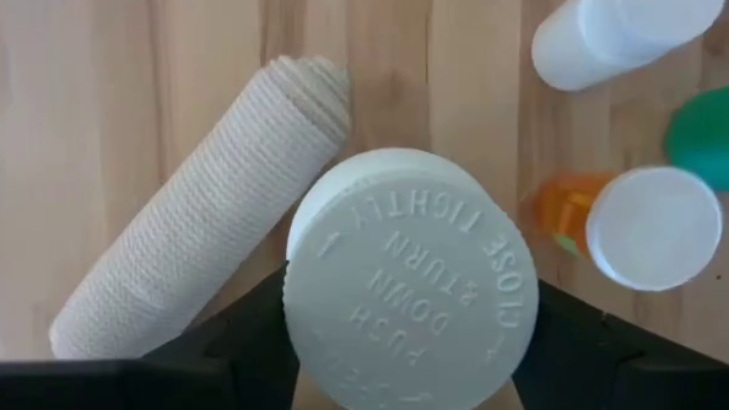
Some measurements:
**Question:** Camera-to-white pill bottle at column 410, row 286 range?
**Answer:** 7.6 cm

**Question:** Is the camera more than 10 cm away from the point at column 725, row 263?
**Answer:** Yes

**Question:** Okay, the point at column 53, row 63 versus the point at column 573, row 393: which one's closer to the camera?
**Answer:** The point at column 573, row 393

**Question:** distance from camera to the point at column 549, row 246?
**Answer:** 19.7 cm

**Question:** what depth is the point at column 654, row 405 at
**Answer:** 5.2 cm

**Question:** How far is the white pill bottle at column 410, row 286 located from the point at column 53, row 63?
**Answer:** 21.6 cm

